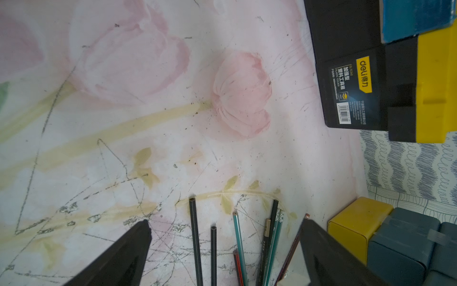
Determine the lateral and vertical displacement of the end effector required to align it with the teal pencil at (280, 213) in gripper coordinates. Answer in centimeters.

9.5 centimeters to the right, 14.5 centimeters down

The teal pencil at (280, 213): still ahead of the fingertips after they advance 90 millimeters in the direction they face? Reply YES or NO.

YES

